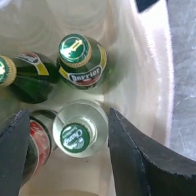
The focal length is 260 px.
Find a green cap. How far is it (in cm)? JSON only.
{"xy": [83, 128], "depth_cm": 23.5}
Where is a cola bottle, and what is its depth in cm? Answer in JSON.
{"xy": [37, 141], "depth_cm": 24.6}
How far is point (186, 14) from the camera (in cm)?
39.0
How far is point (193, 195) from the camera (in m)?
0.046
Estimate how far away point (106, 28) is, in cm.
37.8
